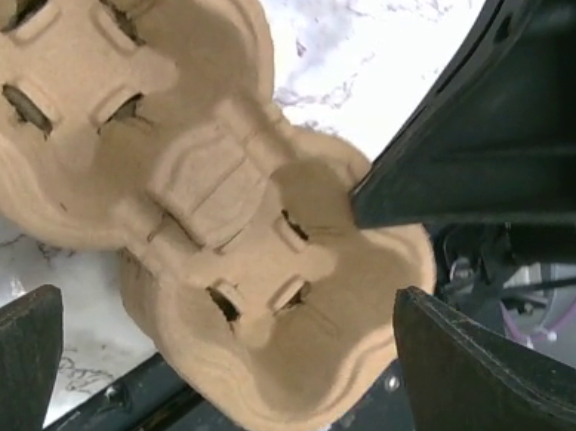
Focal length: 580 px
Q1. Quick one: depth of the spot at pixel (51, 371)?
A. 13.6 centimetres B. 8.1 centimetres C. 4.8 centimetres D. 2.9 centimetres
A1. A. 13.6 centimetres

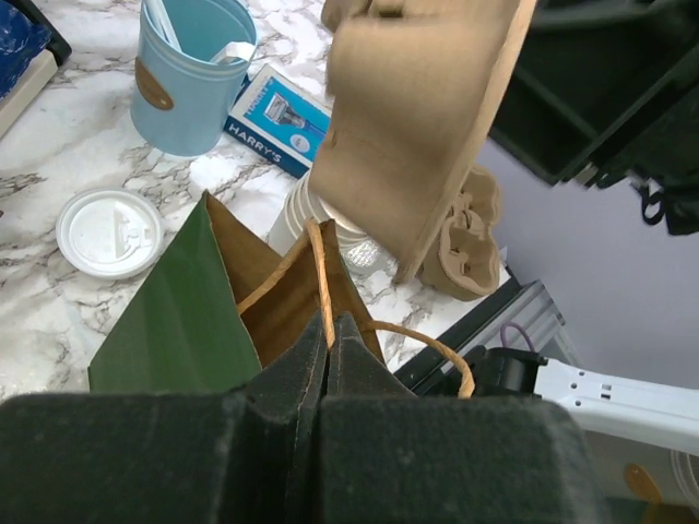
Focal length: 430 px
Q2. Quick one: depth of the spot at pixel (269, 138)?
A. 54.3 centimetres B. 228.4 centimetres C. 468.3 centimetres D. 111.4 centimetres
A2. A. 54.3 centimetres

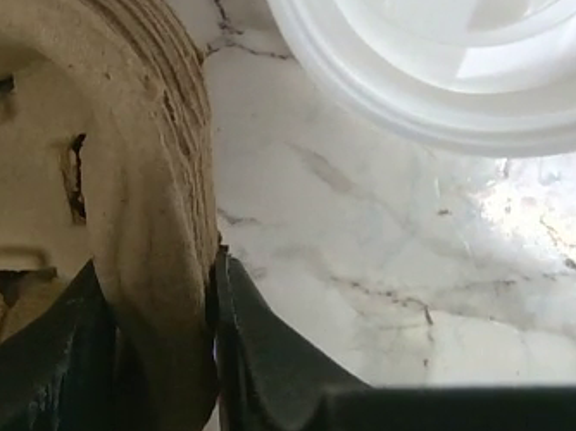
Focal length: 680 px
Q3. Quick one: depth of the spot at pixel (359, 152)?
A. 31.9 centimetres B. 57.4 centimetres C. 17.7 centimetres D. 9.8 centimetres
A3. C. 17.7 centimetres

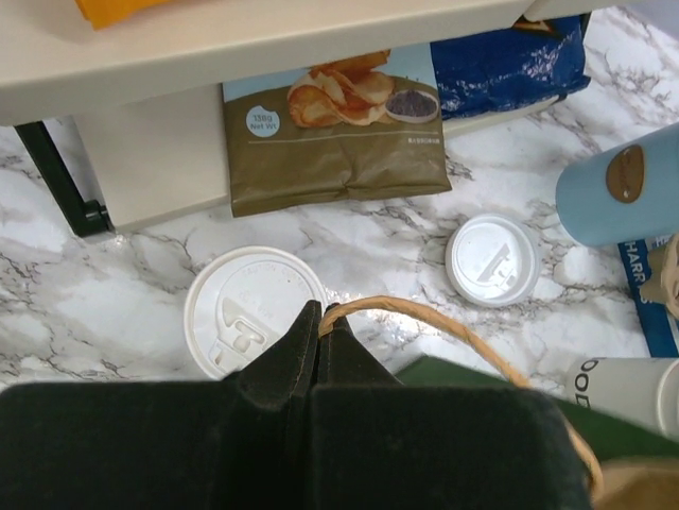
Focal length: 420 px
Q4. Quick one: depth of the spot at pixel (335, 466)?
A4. 3.0 centimetres.

